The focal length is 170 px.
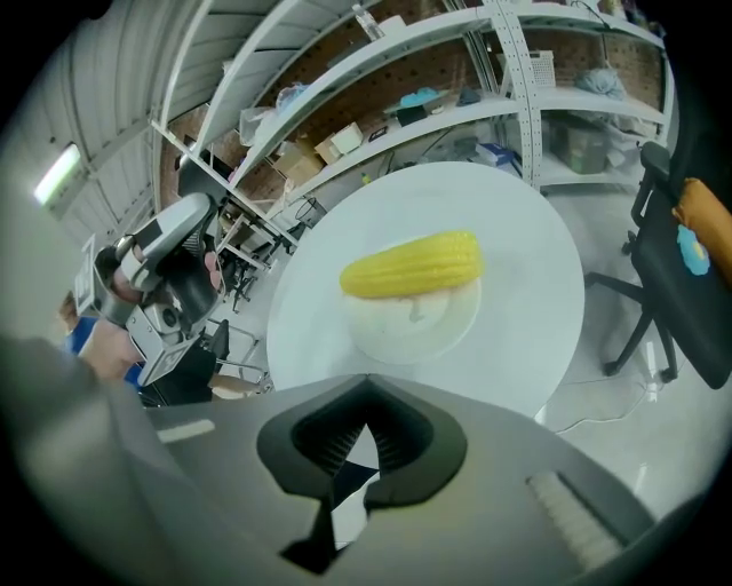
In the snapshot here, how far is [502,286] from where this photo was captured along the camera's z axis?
0.484ft

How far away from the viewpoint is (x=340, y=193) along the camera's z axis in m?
1.77

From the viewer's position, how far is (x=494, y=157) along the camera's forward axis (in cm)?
79.8

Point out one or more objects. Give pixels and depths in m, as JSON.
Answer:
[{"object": "corn", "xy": [412, 266], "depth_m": 0.155}]

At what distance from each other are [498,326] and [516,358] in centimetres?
3.3

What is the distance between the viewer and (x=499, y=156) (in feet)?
2.53

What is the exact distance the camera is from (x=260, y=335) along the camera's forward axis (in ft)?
6.19

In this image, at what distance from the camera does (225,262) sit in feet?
8.75

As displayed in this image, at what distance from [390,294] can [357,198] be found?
1.057 feet

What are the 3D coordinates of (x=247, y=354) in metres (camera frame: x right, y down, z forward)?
(-1.467, 0.753, 1.814)

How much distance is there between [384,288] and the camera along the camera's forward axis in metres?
0.18

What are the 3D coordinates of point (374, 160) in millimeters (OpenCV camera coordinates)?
(66, -1245, 1409)

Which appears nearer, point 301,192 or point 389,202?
point 389,202

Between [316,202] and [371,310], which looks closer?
[371,310]

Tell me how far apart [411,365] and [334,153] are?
1308mm

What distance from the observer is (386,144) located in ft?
2.60

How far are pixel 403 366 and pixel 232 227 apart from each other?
3332 millimetres

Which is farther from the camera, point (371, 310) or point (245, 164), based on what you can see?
point (245, 164)
